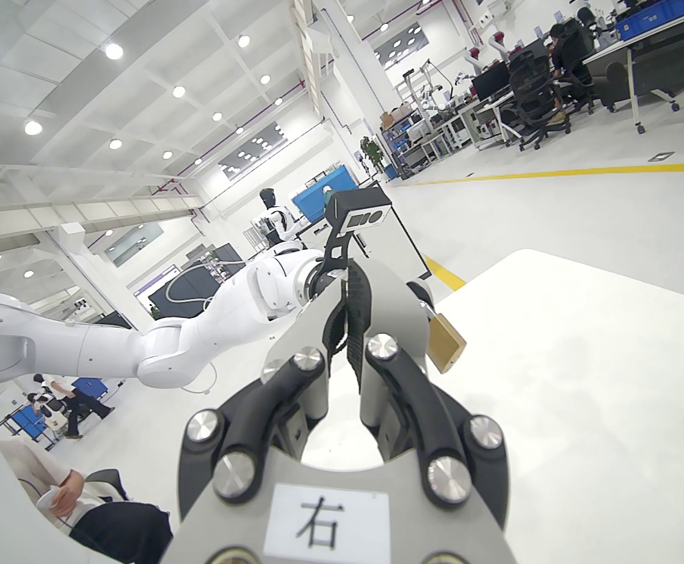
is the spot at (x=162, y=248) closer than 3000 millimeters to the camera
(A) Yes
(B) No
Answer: B
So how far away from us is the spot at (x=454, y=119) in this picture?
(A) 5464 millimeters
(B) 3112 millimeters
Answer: A
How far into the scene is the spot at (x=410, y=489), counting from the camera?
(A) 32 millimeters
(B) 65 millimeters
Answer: B
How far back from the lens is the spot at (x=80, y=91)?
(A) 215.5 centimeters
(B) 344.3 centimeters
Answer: B
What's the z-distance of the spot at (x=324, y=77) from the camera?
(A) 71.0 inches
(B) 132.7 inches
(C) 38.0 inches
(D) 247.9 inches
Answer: D
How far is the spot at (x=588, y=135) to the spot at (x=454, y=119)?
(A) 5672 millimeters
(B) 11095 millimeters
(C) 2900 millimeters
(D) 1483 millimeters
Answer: C
